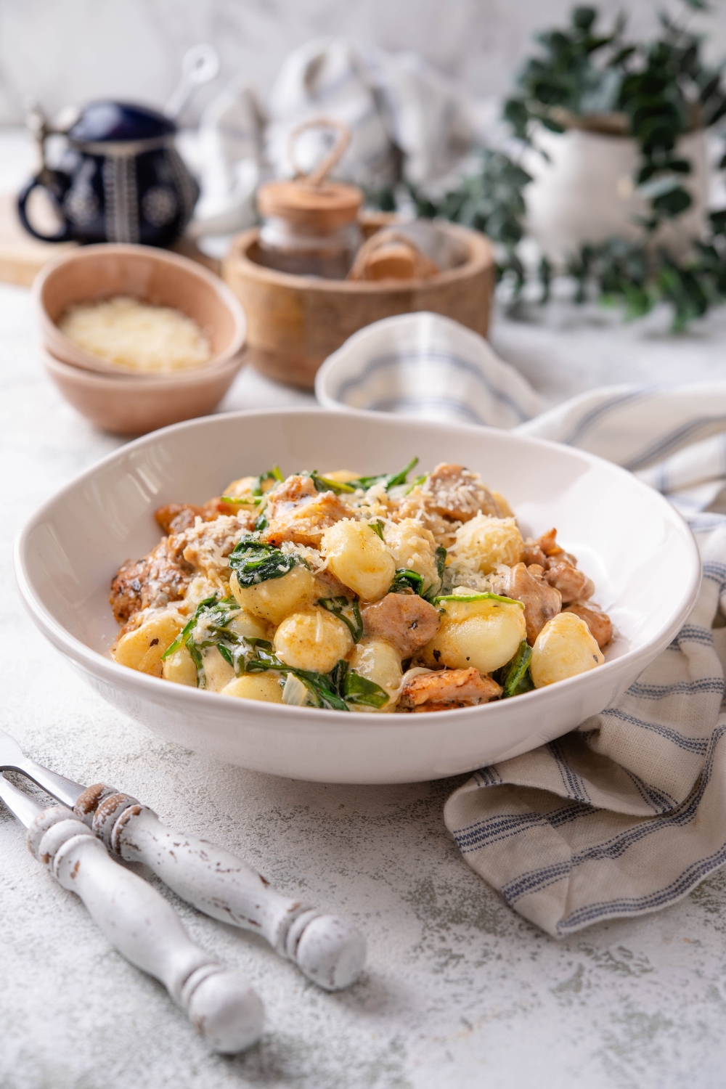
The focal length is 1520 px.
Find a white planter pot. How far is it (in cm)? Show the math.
Position in the image: (604, 192)
Opposite edges: (525, 192), (706, 192)
Size in the image = 706 − 525 = 181 px
Real size ≈ 11.0 cm
Distance from the camera = focal length × real size / size in the image = 1520 × 11.0 / 181 = 92.4 cm
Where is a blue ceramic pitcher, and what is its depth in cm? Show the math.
Position in the image: (115, 178)
Opposite edges: (39, 171), (198, 186)
Size in the image = √((198 − 39)² + (186 − 171)²) = 160 px
Real size ≈ 9.3 cm
Distance from the camera = focal length × real size / size in the image = 1520 × 9.3 / 160 = 88.4 cm
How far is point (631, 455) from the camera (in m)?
0.728
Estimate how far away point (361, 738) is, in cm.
51.0
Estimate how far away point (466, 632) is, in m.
0.553
